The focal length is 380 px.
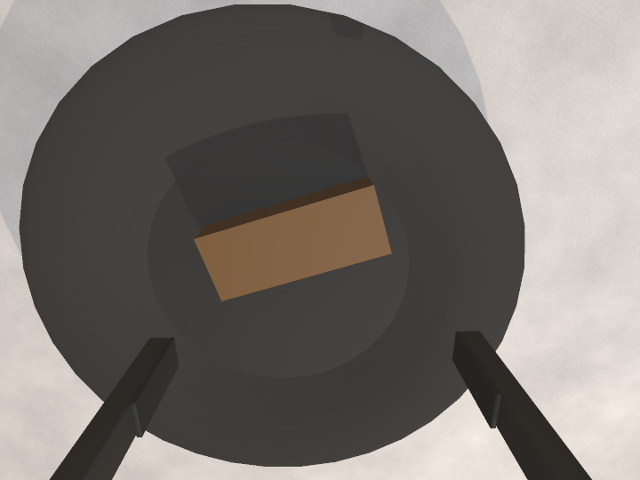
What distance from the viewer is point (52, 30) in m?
0.157

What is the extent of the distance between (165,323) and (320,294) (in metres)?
0.084

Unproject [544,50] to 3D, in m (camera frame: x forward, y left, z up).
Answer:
(0.161, -0.095, 0.081)

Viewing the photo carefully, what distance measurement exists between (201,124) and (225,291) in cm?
7.4

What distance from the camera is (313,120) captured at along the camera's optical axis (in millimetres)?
163

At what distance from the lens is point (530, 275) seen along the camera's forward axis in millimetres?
197

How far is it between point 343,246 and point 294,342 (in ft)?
0.234

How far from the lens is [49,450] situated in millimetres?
238

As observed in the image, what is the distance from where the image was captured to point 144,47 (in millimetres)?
142

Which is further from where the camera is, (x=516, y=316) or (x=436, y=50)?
(x=516, y=316)

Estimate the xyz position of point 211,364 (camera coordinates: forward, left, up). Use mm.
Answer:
(210, 61, -70)

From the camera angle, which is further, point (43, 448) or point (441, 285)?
point (43, 448)

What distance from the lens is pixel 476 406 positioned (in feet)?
0.747

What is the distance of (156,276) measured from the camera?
19.2cm

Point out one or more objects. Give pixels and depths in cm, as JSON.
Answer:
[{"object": "plate", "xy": [250, 147], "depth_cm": 17.0}, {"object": "block", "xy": [294, 239], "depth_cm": 16.4}]

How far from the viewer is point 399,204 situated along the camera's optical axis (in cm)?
17.8

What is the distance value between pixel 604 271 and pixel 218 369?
8.38 inches
